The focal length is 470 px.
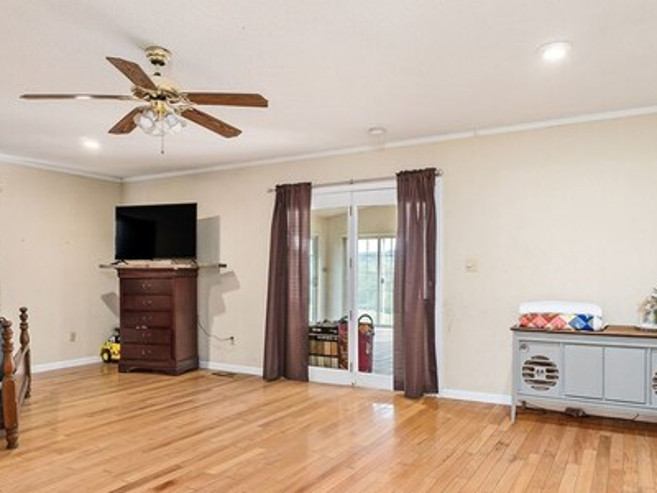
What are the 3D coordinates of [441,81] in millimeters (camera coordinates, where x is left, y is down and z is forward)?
(-792, -1135, 3345)

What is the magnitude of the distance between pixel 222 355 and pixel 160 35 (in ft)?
13.3

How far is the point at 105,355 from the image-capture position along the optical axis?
21.1 ft

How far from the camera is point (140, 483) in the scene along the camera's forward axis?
2695mm

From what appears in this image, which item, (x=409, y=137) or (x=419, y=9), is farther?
(x=409, y=137)

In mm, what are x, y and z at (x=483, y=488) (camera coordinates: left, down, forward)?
(-879, 1369, 2505)

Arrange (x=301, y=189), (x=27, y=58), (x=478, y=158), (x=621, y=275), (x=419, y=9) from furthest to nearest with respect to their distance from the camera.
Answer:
1. (x=301, y=189)
2. (x=478, y=158)
3. (x=621, y=275)
4. (x=27, y=58)
5. (x=419, y=9)

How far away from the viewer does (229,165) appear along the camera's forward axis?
237 inches

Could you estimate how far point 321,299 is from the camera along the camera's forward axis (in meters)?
5.29

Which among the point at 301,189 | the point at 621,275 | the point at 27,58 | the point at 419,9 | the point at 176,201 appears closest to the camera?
the point at 419,9

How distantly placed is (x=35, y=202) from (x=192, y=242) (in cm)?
194

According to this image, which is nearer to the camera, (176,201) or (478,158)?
(478,158)

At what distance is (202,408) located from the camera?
4.23 metres

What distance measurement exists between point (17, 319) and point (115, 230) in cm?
149

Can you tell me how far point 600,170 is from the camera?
12.8 ft

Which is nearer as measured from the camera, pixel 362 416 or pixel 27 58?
pixel 27 58

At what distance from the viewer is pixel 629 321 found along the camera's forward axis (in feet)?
12.0

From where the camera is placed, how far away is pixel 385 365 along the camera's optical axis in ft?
16.1

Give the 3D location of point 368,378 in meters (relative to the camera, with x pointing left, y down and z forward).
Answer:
(-0.44, 1.41, 4.91)

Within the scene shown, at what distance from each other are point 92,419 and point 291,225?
8.73 ft

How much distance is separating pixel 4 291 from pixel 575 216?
241 inches

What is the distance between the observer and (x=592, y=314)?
11.6 ft

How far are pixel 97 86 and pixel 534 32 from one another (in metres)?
2.90
